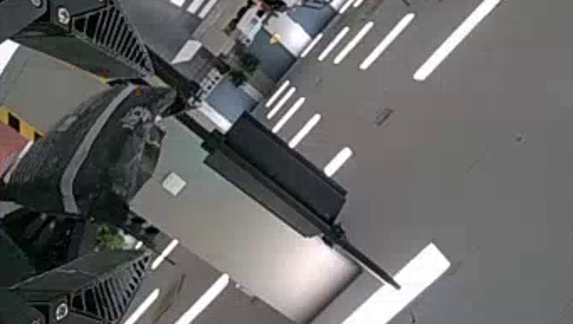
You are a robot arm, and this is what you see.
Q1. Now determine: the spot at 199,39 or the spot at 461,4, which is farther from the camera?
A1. the spot at 199,39

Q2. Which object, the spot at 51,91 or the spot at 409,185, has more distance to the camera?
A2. the spot at 409,185

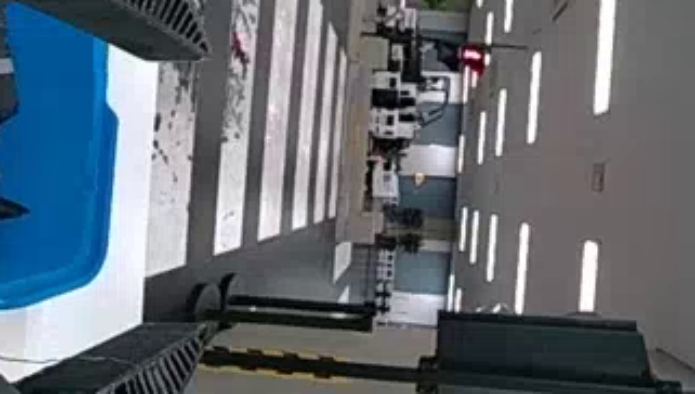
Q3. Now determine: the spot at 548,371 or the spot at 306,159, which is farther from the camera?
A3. the spot at 306,159

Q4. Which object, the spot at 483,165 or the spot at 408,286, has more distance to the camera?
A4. the spot at 408,286

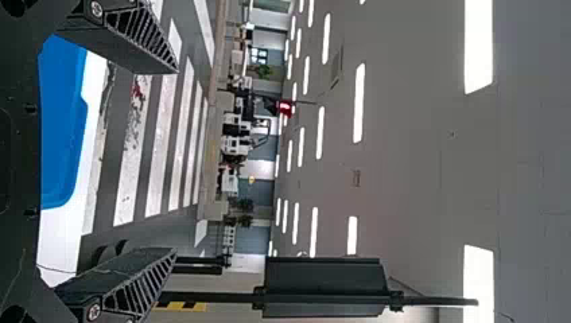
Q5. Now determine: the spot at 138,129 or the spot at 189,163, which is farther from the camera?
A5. the spot at 189,163

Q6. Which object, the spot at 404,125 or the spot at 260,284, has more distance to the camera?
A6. the spot at 404,125

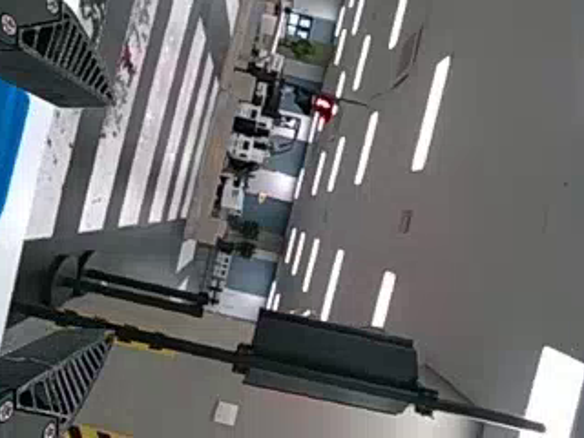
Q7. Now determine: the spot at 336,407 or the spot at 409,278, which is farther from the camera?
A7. the spot at 409,278

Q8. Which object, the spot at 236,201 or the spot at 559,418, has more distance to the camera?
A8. the spot at 236,201

